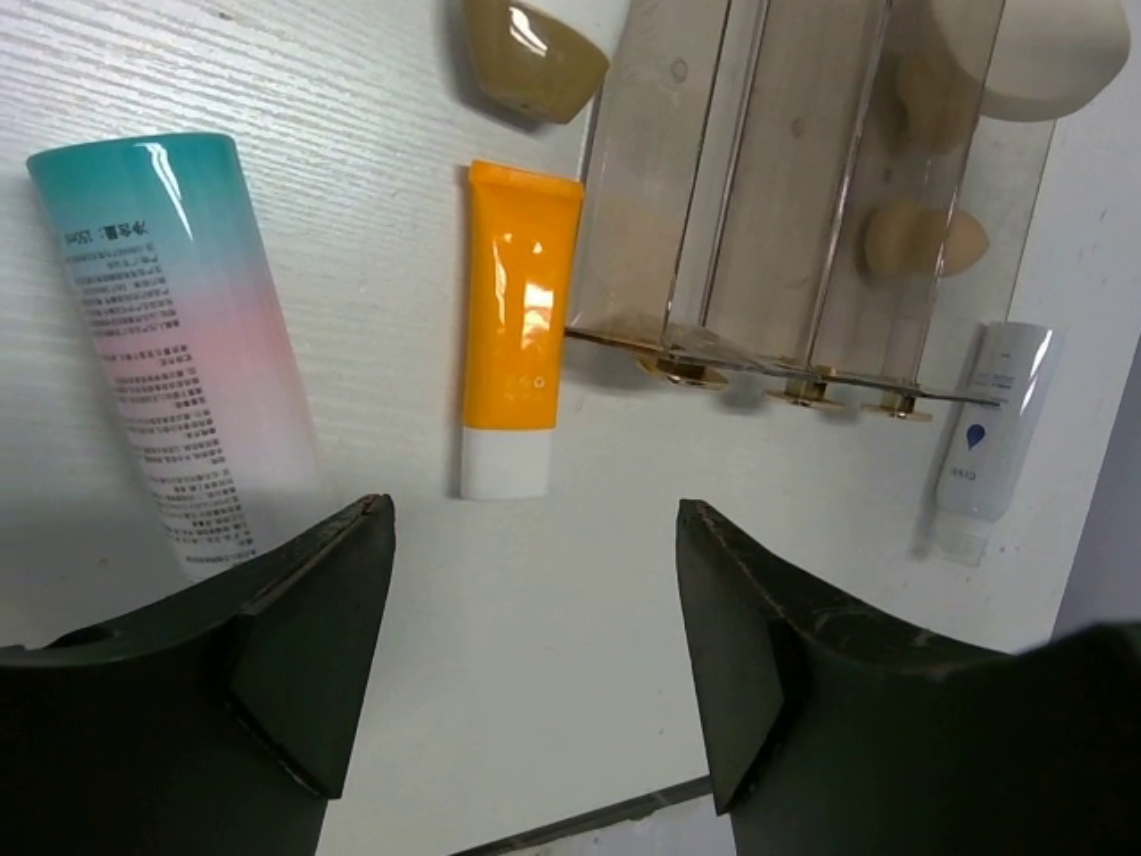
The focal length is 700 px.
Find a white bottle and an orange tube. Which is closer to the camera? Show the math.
White bottle: pixel (1017, 366), depth ≈ 44.5 cm
Orange tube: pixel (525, 213), depth ≈ 24.0 cm
Depths: 24.0 < 44.5
Closer to the camera: orange tube
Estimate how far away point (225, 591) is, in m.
0.09
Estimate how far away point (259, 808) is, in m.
0.09
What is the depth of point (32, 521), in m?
0.19
